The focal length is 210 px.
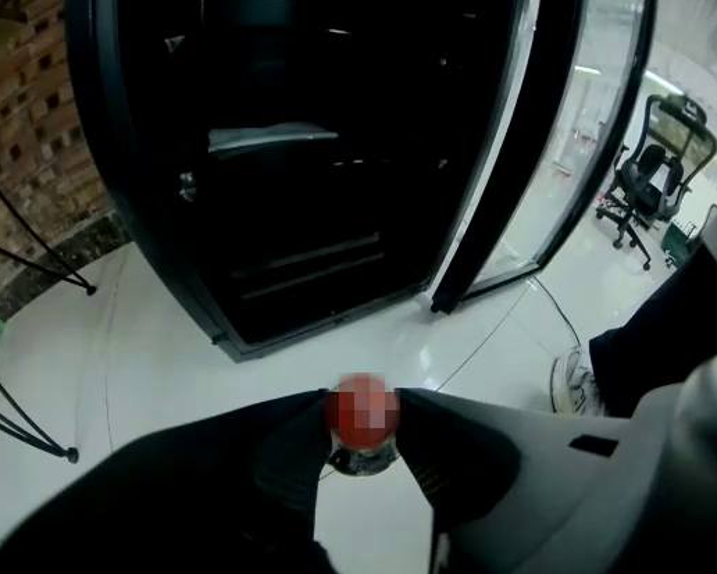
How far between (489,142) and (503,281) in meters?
0.318

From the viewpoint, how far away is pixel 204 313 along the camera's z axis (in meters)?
0.210

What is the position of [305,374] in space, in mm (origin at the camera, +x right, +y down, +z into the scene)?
(-93, 153, 345)

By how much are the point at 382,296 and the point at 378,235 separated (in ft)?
0.361

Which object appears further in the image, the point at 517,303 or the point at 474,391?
the point at 517,303

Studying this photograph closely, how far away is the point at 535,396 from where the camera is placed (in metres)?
0.321

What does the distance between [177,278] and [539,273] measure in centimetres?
75.3

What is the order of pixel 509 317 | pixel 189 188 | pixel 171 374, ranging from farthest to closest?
pixel 509 317 > pixel 171 374 > pixel 189 188

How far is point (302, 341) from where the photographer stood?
378 mm

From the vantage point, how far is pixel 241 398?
12.17 inches

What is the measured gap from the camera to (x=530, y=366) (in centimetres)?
35.9

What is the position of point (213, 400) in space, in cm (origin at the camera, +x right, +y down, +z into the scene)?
(-25.4, 20.3, 29.9)

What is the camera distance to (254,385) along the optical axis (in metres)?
0.324

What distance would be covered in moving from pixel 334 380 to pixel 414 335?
0.174 m

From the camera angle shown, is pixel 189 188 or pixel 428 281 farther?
pixel 428 281

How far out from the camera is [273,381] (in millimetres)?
332

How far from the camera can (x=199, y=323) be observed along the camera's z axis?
21.5 centimetres
